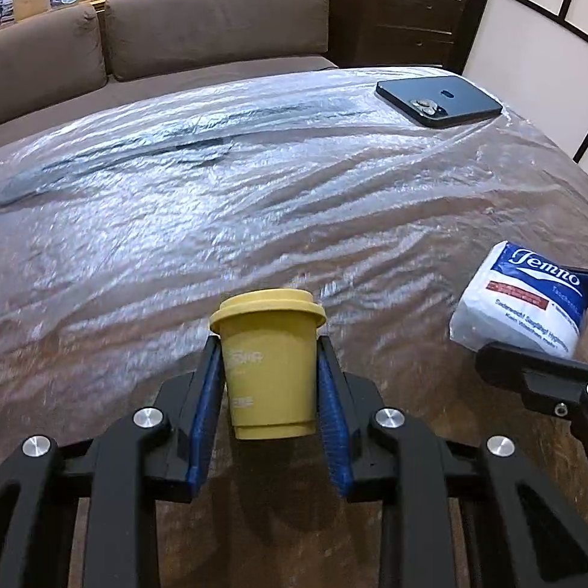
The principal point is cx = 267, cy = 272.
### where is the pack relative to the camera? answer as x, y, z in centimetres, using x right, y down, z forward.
(8.7, 1.2, 10.5)

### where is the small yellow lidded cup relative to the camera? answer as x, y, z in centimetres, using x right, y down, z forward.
(0.1, 2.8, 9.8)

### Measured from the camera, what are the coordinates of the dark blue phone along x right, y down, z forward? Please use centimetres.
(15.0, -14.0, 27.5)

